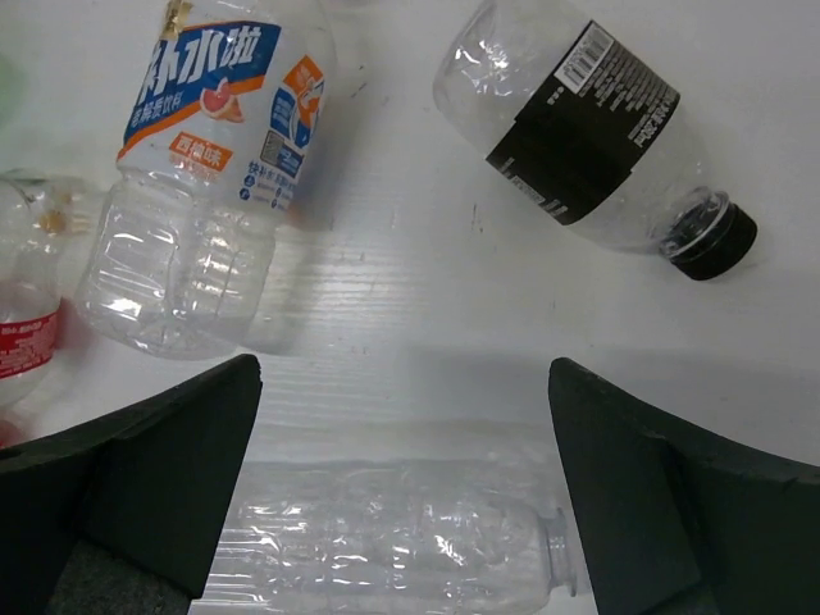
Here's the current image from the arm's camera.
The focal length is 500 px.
Is the black-labelled bottle at column 565, row 112 on the left or right of the gripper as seen in the photo? Answer in JSON.
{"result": "right"}
What's the range from the camera to the black-labelled bottle at column 565, row 112? I need it in m. Answer in JSON.
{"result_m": 0.168}
